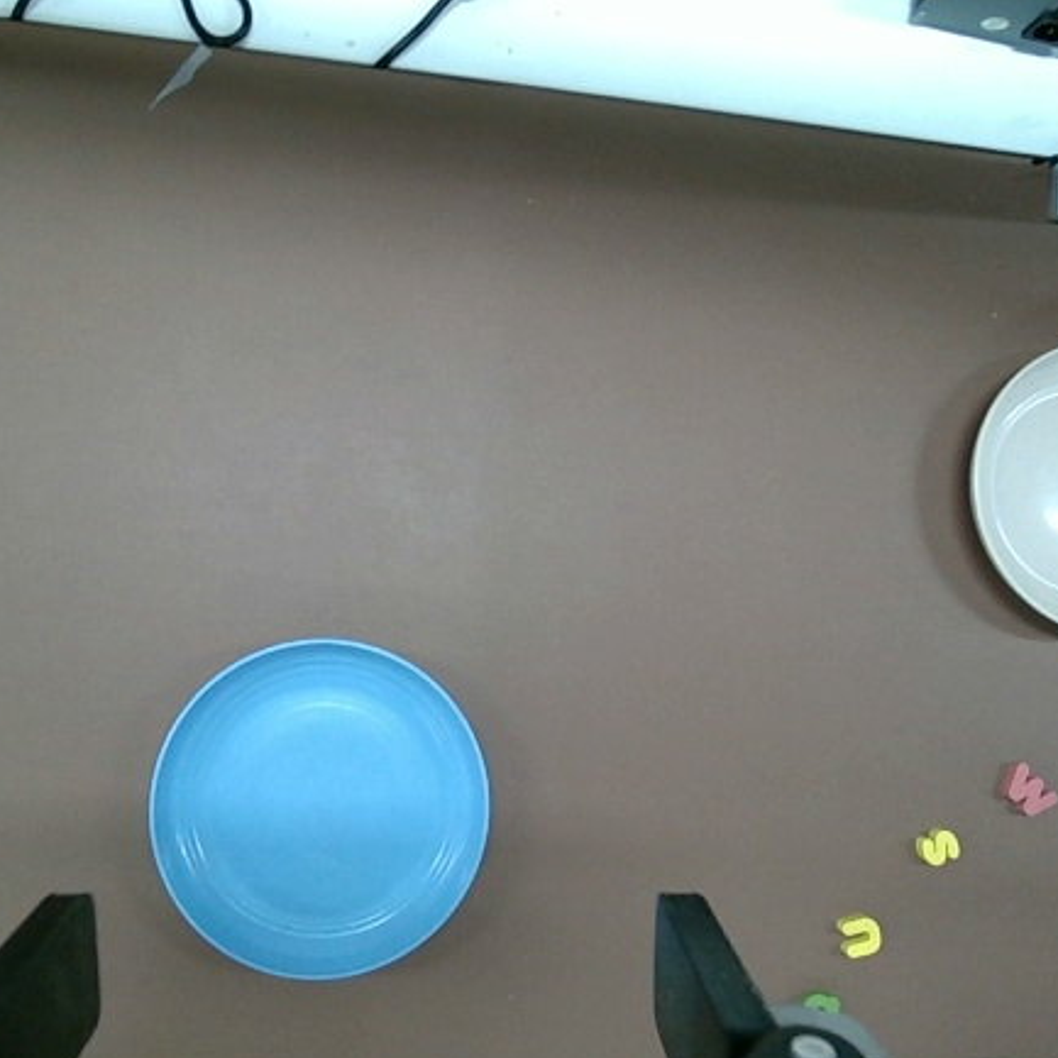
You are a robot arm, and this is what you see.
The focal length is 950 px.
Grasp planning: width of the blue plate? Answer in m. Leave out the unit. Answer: 0.20
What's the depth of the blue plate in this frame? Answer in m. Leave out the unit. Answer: 0.57
